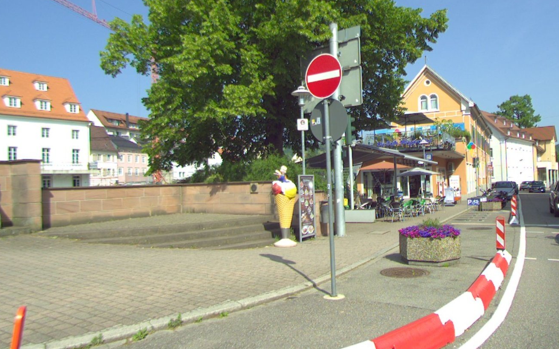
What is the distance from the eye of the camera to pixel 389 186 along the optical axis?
31.1 m

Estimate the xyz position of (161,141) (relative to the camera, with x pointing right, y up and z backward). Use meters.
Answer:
(-4.71, 1.29, -17.65)

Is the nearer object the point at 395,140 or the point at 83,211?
the point at 83,211

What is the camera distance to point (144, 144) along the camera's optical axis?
55.5ft

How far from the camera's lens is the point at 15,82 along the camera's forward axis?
206 ft

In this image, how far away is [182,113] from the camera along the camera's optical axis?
14335mm

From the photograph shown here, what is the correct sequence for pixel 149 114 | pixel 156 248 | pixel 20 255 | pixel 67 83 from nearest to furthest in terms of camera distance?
pixel 20 255 < pixel 156 248 < pixel 149 114 < pixel 67 83

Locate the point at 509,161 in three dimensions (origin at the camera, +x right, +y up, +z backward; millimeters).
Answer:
(39495, 2188, -69780)

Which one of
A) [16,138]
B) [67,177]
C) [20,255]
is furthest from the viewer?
[67,177]

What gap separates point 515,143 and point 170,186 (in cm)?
7464

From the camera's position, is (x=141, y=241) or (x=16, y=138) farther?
(x=16, y=138)

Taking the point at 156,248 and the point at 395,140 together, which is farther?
the point at 395,140

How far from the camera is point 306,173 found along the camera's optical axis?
12.4 m

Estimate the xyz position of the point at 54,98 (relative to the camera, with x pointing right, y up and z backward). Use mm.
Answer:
(-32270, 10611, -64382)

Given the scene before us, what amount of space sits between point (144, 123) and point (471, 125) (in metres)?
30.8

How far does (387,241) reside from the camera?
35.5ft

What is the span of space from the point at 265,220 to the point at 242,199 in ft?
4.50

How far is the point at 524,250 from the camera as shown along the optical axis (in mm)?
8622

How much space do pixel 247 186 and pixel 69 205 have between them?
4.74 meters

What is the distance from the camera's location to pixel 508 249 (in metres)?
8.97

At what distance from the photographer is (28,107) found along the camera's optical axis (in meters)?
60.3

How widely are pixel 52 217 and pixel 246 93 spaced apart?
579cm

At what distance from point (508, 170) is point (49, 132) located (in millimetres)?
70197
